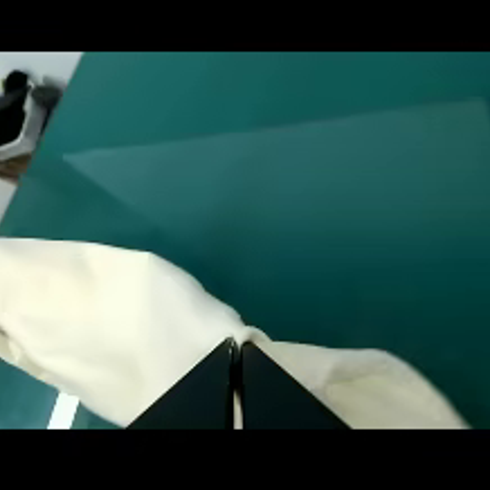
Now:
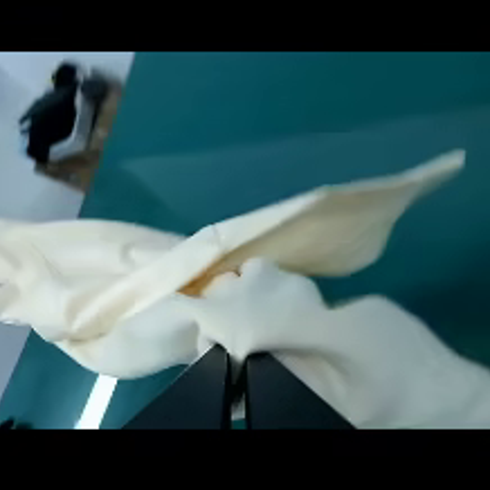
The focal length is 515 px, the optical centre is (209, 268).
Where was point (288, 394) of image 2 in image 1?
on the gripper
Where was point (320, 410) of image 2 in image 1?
on the gripper
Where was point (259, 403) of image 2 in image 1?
on the gripper
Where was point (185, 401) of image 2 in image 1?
on the gripper
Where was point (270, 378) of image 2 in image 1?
on the gripper
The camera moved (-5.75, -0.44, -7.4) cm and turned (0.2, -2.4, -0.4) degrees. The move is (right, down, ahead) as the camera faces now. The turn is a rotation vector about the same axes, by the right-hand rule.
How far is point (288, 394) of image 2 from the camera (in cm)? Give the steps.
Same point in image 1: it moves with the camera, so can't triangulate
Depth by eye ≈ 15.0 cm
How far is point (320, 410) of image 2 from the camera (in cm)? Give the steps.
Same point in image 1: it moves with the camera, so can't triangulate
Depth by eye ≈ 13.8 cm
